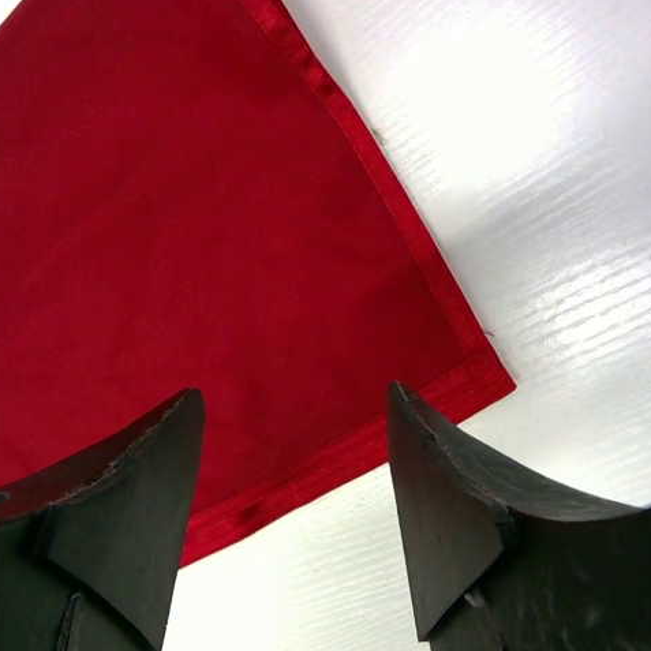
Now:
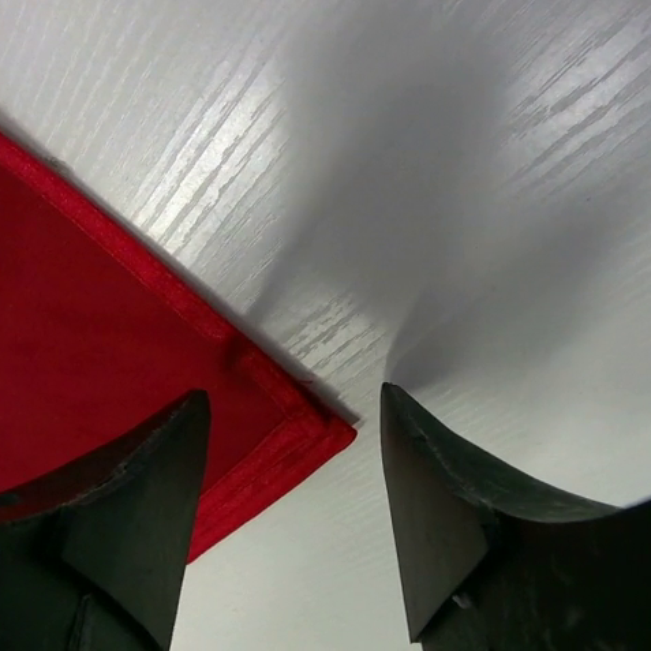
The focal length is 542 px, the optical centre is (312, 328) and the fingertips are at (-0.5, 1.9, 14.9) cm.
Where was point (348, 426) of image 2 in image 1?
[511, 380]
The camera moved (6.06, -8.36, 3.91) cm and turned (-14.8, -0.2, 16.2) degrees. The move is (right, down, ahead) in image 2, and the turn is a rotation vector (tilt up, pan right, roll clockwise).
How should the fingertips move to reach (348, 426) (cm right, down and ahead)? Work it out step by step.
Same point in image 1: (511, 380)
Lens distortion: small
Without the rotation = (511, 380) rotated by (14.8, 0.2, -16.2) degrees = (504, 181)
Disparity in y = 181 − 426 = -245 px
Pixels from centre = 181 − 328 = -147 px
Depth = (focal length × move down − pixels from centre × move ahead) ÷ disparity = (542 × (-8.36) − (-147) × 3.91) ÷ (-245) = (-4531.12 − (-574.77)) ÷ (-245) = -3956.35 ÷ (-245) = 16.1 cm
Right of the camera = (x − centre x) × depth ÷ focal length = (348 − 312) × 16.1 ÷ 542 = 1.1 cm
Down from the camera = (y − centre y) × depth ÷ focal length = (426 − 328) × 16.1 ÷ 542 = 2.9 cm
From the fingertips = (right, down, depth) − fingertips = (1.1, 2.9, 16.1) − (-0.5, 1.9, 14.9) = (1.6, 1.0, 1.2) cm
Between the fingers? maybe
